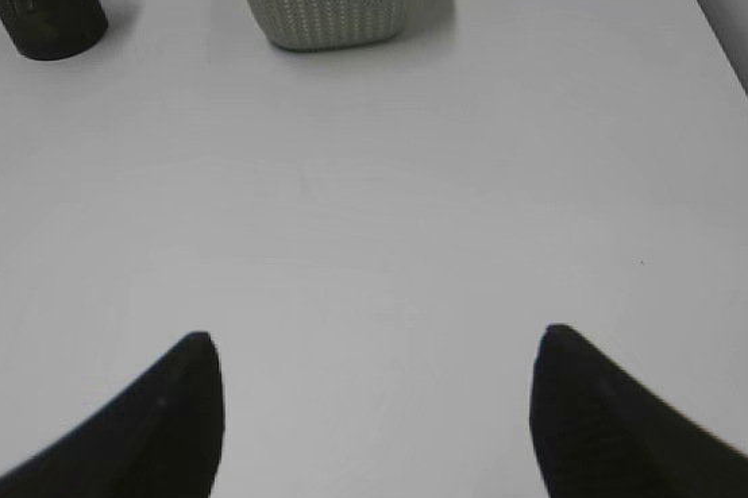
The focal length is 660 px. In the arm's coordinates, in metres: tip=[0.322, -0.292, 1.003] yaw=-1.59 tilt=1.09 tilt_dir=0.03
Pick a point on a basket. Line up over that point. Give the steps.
Basket: at (331, 4)
Where the gripper would land: below the picture
Offset right in the picture ~ -0.043 m
Offset up in the picture ~ 0.391 m
Picture right, in the arm's axes = (cos(yaw), sin(yaw)) = (cos(-1.59), sin(-1.59)) = (-0.019, -1.000)
Picture up, in the arm's axes = (-sin(yaw), cos(yaw)) = (1.000, -0.019)
Move = offset right * picture right + offset up * picture up = -0.043 * (-0.019, -1.000) + 0.391 * (1.000, -0.019) = (0.392, 0.036) m
Target = tip + move = (0.322, -0.292) + (0.392, 0.036) = (0.714, -0.256) m
Length of the move = sqrt(0.392**2 + 0.036**2) = 0.394 m
Already lined up (within 0.02 m)? 0.394 >= 0.02, so no
